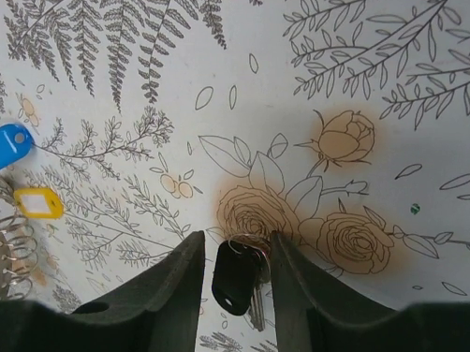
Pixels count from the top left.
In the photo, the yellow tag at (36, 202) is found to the left of the gripper.
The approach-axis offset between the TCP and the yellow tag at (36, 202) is 7 centimetres.
